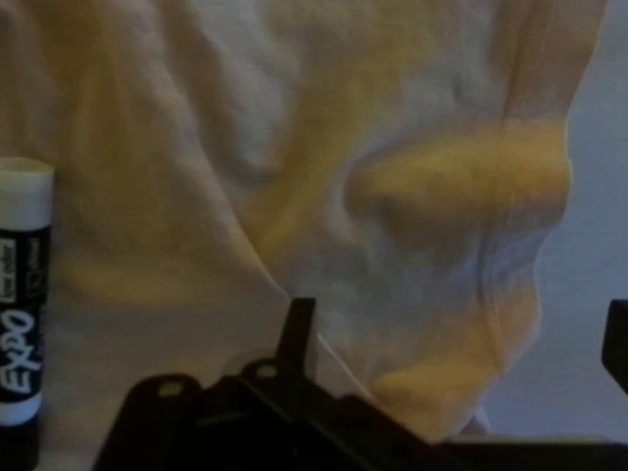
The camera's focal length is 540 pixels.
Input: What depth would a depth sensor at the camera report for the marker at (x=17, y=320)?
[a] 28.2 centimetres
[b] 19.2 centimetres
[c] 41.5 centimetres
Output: b
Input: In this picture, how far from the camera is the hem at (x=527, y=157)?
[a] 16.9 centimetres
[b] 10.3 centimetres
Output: a
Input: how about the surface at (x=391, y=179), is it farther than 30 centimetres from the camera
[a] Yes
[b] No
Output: b
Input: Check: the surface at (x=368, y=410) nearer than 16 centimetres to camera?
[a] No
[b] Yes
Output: b
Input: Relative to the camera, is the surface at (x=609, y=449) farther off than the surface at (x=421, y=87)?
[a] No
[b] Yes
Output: a
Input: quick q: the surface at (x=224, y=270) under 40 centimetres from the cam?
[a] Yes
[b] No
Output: a
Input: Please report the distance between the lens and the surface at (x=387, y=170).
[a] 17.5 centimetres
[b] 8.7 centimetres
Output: a
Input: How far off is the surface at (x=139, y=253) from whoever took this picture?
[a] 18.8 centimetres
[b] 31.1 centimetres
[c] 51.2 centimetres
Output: a
